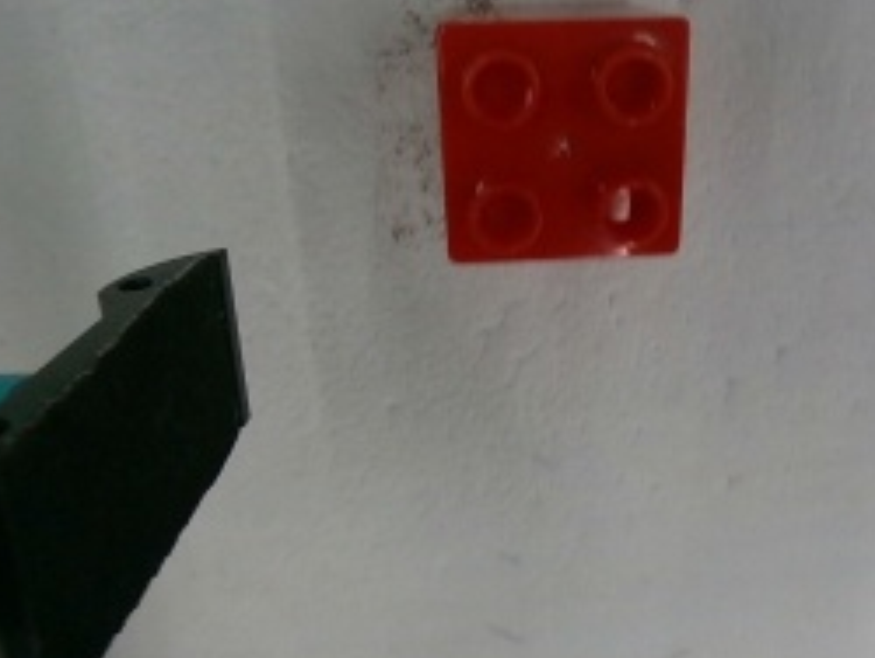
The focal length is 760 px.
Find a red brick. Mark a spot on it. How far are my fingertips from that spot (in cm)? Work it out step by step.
Where the fingertips would meet: pixel (576, 292), depth ≈ 11.2 cm
Red brick: pixel (565, 138), depth ≈ 11.7 cm
Forward = object depth − fingertip depth = 11.7 − 11.2 = 0.5 cm
Right of the fingertips ≈ -0.1 cm
Down from the fingertips ≈ -2.3 cm
Total distance = √(forward² + right² + down²) = √(0.5² + (-0.1)² + (-2.3)²) = 2.4 cm
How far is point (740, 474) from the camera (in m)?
0.16
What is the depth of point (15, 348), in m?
0.15
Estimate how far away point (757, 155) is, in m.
0.14
